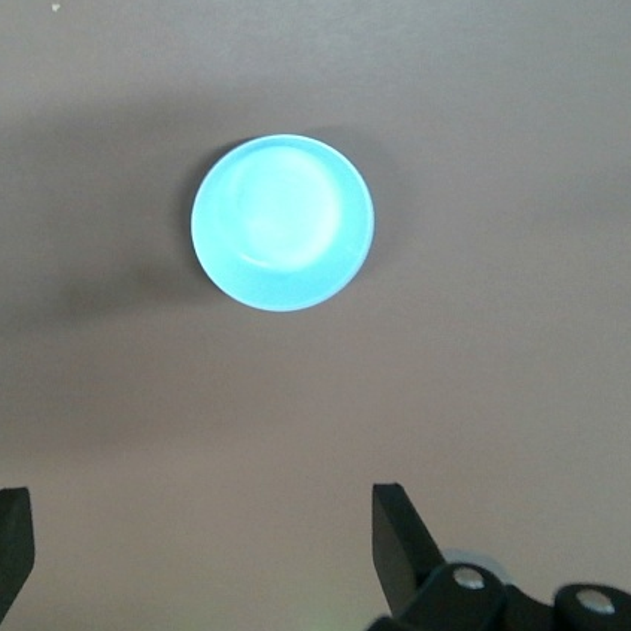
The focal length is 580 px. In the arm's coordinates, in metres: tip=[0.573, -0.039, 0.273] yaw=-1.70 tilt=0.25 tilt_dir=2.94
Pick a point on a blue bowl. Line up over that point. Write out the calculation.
Blue bowl: at (282, 217)
Where the gripper would land: (227, 236)
Error right in the picture ≈ 0.039 m
Error up in the picture ≈ 0.013 m
Picture right, in the arm's axes = (cos(yaw), sin(yaw)) = (cos(-1.70), sin(-1.70)) = (-0.129, -0.992)
Picture up, in the arm's axes = (-sin(yaw), cos(yaw)) = (0.992, -0.129)
Move = error right × picture right + error up × picture up = 0.039 × (-0.129, -0.992) + 0.013 × (0.992, -0.129) = (0.008, -0.040) m
Target = tip + move = (0.573, -0.039) + (0.008, -0.040) = (0.581, -0.079) m
Length of the move = √(0.008² + (-0.040)²) = 0.041 m
Lined up already (within 0.02 m)? 0.041 ≥ 0.02, so no
